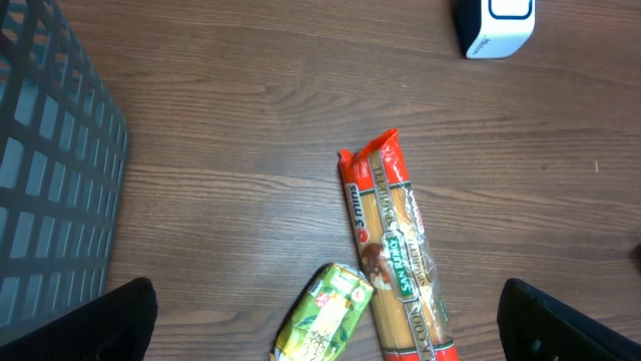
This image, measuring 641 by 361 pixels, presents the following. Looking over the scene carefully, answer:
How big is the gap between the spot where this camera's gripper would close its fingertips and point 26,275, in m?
0.211

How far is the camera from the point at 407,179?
0.381 m

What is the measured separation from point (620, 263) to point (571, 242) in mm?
83

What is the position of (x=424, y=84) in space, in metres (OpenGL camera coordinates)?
(0.151, 0.143, -0.480)

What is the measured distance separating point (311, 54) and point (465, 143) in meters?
0.254

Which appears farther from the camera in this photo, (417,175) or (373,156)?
(417,175)

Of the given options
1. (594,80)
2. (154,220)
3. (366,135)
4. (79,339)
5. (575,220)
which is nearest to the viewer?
(79,339)

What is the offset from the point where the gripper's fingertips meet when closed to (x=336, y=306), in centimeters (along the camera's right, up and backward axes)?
(1.6, -10.2, -25.7)

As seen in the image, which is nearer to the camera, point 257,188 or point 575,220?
point 257,188

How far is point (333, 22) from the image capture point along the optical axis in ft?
1.560

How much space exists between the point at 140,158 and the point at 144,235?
90mm

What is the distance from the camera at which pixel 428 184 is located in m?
0.444

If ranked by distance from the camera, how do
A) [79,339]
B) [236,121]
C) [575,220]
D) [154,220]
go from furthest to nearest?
[575,220]
[236,121]
[154,220]
[79,339]

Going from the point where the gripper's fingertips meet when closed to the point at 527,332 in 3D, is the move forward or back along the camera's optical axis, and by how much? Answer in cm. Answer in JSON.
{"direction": "back", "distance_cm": 2.0}

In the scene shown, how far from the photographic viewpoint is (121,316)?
0.265 feet

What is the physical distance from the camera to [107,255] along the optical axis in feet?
1.111

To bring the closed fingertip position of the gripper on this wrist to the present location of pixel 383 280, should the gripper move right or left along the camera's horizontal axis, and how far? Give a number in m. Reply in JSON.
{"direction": "right", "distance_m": 0.070}

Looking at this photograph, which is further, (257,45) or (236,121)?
(257,45)

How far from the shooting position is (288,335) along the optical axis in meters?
0.346

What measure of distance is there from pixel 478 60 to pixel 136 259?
55.0cm

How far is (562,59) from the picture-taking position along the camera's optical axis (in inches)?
21.31

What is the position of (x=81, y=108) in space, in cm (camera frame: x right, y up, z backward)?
(-19.2, 5.8, -25.8)

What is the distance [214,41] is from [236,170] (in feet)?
0.597

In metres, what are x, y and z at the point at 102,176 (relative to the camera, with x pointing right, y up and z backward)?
(-0.209, 0.004, -0.308)

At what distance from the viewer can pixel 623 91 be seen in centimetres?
55.0

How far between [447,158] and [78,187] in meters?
0.424

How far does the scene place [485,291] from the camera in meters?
0.424
